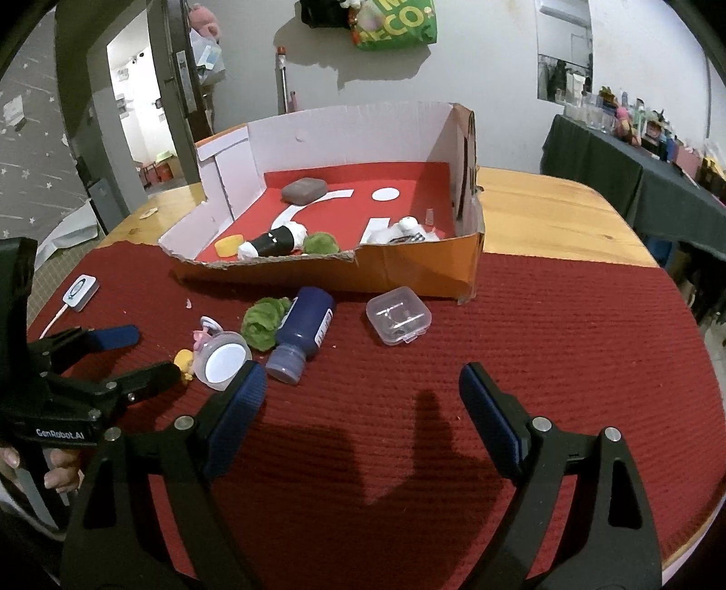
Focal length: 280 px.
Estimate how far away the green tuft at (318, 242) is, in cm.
20.6
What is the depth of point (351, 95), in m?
0.929
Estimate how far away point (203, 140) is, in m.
0.235
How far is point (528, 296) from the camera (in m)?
0.174
